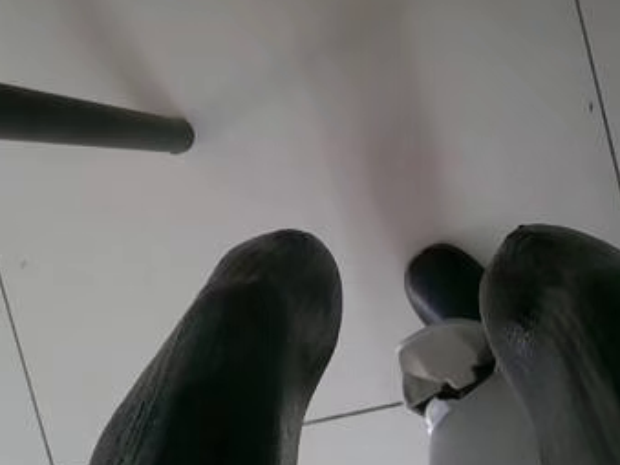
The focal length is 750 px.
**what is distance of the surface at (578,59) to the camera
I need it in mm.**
629 mm

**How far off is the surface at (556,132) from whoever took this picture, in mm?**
636 mm

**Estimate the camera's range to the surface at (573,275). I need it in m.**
0.077 m

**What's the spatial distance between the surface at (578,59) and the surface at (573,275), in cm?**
60.8 cm

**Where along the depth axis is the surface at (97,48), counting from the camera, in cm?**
71.0 cm

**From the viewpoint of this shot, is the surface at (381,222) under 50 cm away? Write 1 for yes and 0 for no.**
0

